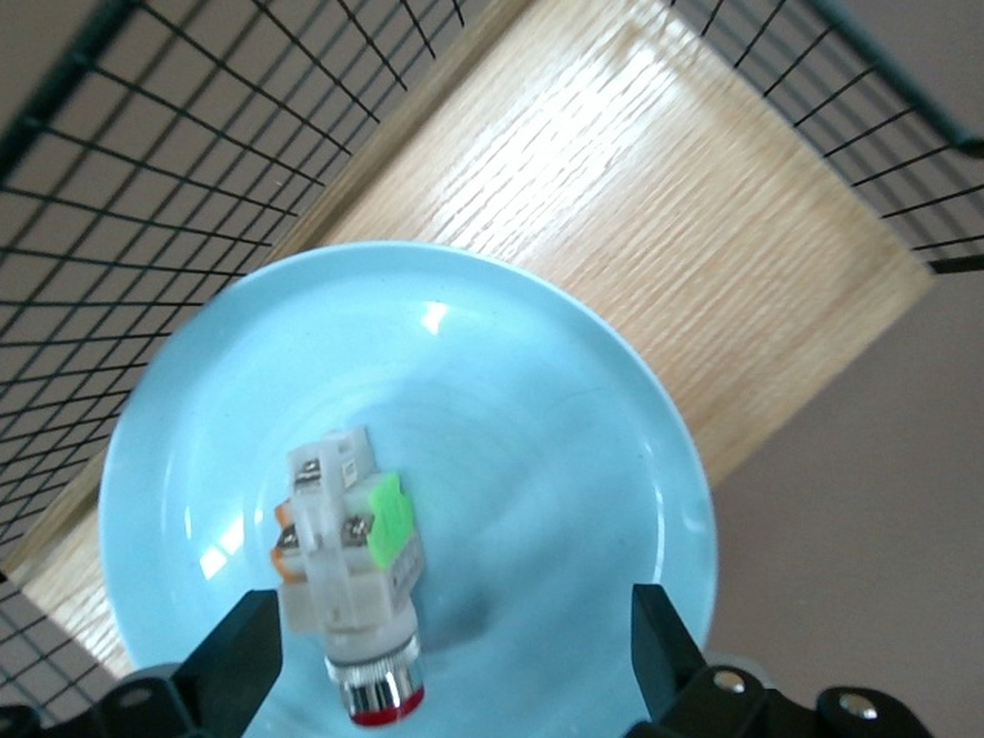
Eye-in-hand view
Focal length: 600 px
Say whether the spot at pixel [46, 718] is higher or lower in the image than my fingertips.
In the image, the spot at pixel [46, 718] appears lower than the fingertips.
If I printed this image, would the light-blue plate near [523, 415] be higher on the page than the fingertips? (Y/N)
Y.
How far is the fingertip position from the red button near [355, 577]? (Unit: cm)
About 2.9 centimeters.
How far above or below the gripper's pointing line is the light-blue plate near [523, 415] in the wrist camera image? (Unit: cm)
You need 4.9 centimeters up.
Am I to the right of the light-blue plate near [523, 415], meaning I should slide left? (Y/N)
N
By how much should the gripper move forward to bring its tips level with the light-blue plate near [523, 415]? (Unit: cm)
Something like 1.9 centimeters.
